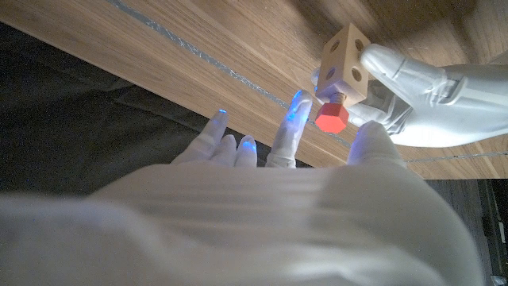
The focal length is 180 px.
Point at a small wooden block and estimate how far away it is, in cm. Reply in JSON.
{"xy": [343, 72], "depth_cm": 13.7}
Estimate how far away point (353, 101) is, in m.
0.149
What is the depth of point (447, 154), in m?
0.487
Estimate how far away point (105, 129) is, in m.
0.452
